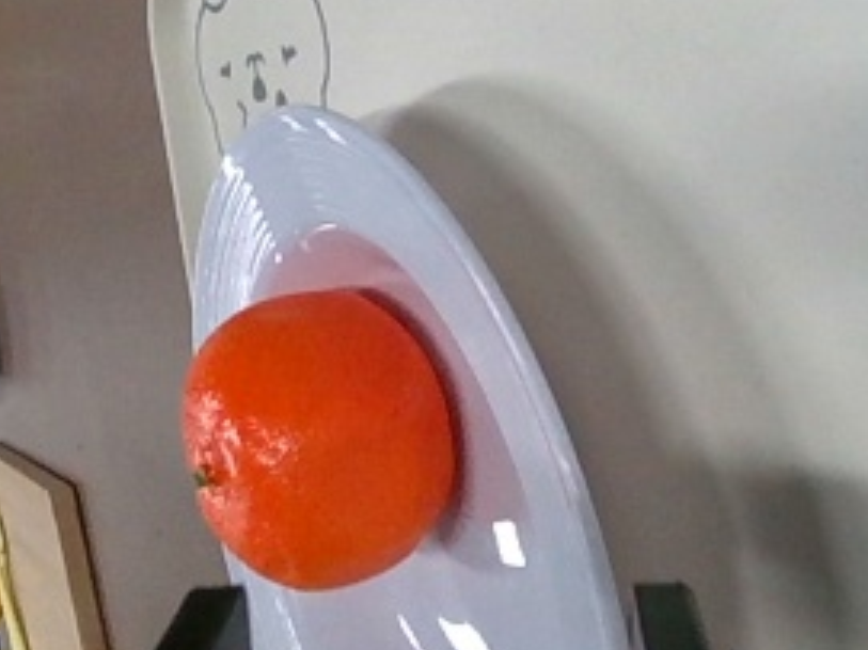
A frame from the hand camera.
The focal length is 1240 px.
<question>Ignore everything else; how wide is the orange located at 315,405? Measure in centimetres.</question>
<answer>6.4 centimetres</answer>
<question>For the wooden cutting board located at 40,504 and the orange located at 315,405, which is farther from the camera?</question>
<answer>the wooden cutting board</answer>
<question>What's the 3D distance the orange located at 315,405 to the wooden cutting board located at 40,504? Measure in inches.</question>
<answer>24.8 inches</answer>
